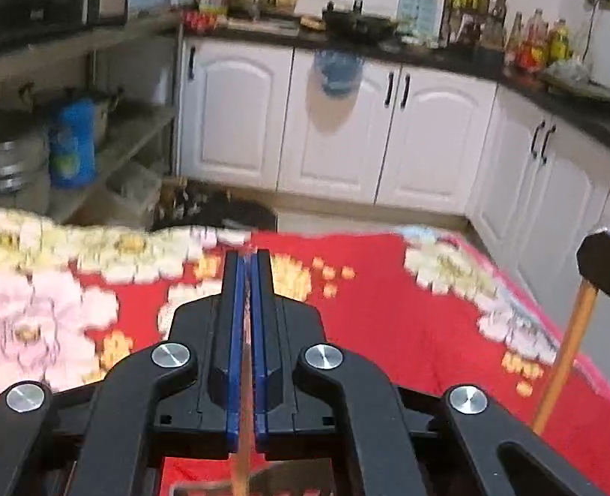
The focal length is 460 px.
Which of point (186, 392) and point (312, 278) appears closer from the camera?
point (186, 392)

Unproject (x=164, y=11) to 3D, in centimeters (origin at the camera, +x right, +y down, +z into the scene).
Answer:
(-50.2, -84.7, 146.0)

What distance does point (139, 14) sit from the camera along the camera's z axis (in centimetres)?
123.9

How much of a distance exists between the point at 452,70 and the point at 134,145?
46.63 inches

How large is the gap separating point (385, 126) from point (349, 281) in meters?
1.282

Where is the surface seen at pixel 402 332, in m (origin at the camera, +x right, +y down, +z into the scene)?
(0.110, 0.096, 0.507)

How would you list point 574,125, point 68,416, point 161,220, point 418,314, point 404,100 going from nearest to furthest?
1. point 68,416
2. point 418,314
3. point 574,125
4. point 161,220
5. point 404,100

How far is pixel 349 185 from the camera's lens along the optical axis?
1867mm

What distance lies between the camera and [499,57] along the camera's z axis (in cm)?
181.2

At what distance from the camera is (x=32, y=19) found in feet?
2.089

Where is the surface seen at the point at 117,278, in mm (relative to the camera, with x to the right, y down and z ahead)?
(-199, 38, 470)

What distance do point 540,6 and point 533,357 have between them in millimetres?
2116

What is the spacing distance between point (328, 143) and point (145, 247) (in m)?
1.316

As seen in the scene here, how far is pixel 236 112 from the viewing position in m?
1.697

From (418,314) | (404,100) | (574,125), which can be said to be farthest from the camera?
(404,100)

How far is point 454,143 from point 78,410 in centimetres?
185.1

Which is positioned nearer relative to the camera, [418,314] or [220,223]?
[418,314]

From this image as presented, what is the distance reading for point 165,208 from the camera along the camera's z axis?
4.936 ft

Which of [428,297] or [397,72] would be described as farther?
[397,72]

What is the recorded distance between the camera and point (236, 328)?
91 millimetres

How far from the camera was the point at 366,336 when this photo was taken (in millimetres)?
492

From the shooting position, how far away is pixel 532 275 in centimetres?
136.0

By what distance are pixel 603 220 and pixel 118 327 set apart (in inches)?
43.79
